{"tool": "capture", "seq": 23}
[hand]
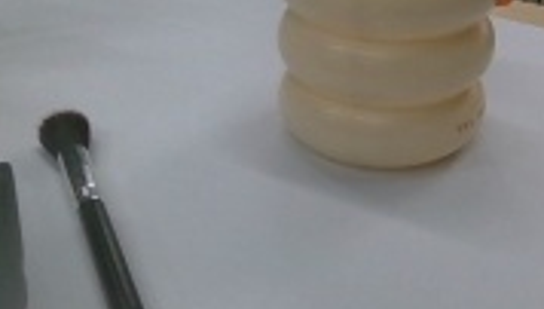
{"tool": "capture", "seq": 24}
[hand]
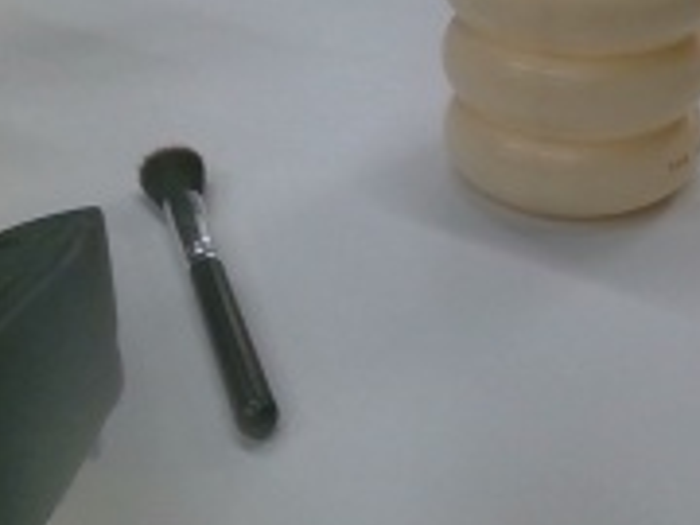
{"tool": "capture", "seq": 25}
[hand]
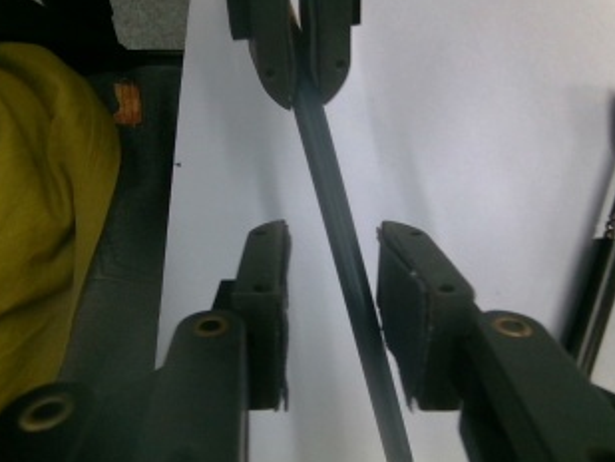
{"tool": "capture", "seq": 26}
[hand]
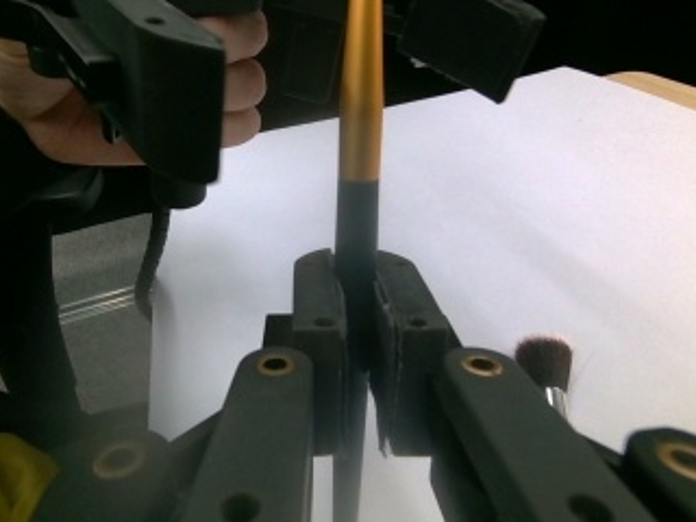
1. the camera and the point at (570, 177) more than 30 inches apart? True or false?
false
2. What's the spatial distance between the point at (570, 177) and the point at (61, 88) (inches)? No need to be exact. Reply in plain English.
Looks like 14 inches.
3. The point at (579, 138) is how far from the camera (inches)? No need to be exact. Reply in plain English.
About 17 inches from the camera.
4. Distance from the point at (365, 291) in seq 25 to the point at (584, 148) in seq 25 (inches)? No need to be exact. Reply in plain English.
Around 5 inches.
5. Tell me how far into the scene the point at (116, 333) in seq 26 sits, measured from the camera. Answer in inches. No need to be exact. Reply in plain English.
I'd estimate 53 inches.
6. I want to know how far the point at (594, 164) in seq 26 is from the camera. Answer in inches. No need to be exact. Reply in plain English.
Maybe 16 inches.
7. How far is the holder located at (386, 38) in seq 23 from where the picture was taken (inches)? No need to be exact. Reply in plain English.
I'd estimate 11 inches.
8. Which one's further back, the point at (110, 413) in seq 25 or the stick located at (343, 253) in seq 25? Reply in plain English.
Farther: the stick located at (343, 253) in seq 25
